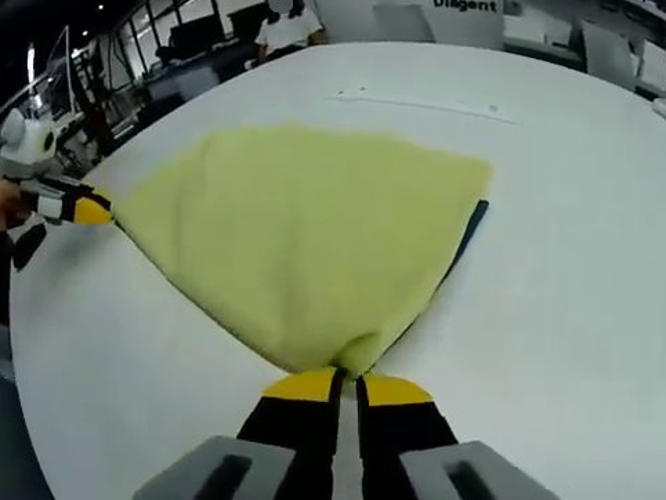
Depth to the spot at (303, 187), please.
23.2cm.
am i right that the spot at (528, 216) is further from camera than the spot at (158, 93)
No.
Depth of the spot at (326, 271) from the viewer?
16.4cm.
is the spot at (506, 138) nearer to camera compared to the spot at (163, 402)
No.
